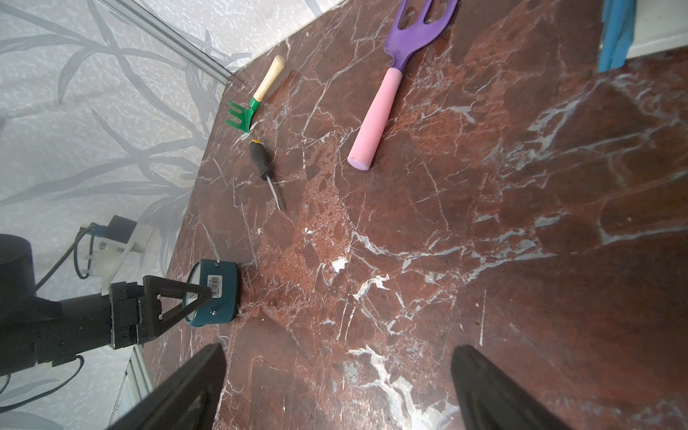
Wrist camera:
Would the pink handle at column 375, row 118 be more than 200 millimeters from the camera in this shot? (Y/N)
Y

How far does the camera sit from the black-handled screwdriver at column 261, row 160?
39.3 centimeters

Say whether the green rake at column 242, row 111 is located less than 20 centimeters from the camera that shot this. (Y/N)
N

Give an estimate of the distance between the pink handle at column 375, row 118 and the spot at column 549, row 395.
23.5 centimeters

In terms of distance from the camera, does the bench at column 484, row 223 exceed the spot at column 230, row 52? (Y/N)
N

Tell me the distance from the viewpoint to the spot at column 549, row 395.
13.9 centimeters

